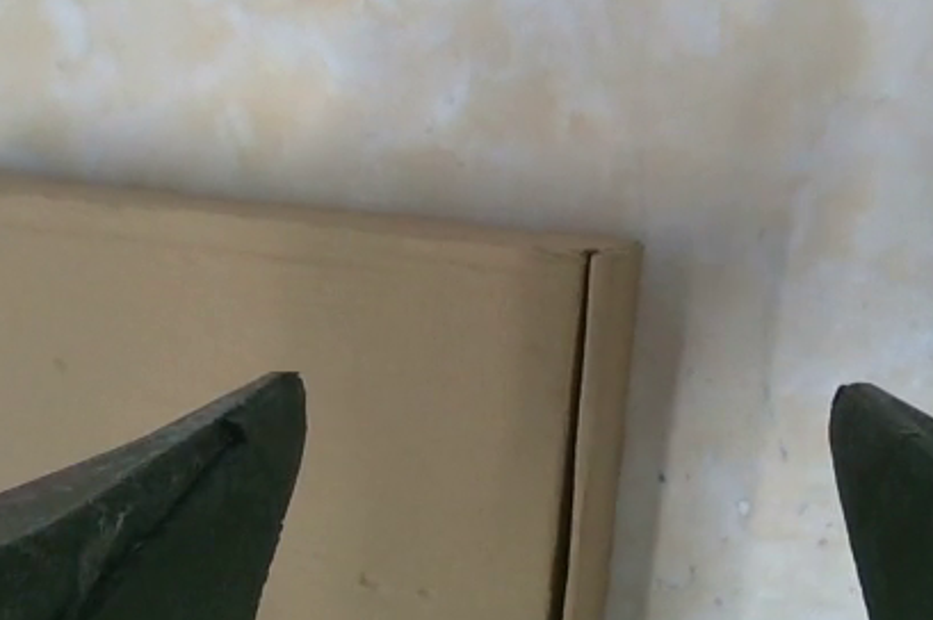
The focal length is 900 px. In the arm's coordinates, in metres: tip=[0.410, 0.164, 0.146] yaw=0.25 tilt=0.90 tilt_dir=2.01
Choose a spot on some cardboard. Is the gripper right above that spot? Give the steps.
Cardboard: pixel (39, 320)
Going straight down, the gripper lands at: (660, 354)
Gap right in the image ≈ -0.172 m
Gap up in the image ≈ 0.011 m
Image right, in the arm's axes = (cos(yaw), sin(yaw)) = (cos(0.25), sin(0.25)) = (0.969, 0.247)
Image up, in the arm's axes = (-sin(yaw), cos(yaw)) = (-0.247, 0.969)
Move = gap right * image right + gap up * image up = -0.172 * (0.969, 0.247) + 0.011 * (-0.247, 0.969) = (-0.169, -0.032) m
New position = tip + move = (0.410, 0.164) + (-0.169, -0.032) = (0.241, 0.132) m
Length of the move = sqrt((-0.169)^2 + (-0.032)^2) = 0.172 m
Lined up (within 0.02 m)? 0.172 >= 0.02, so no
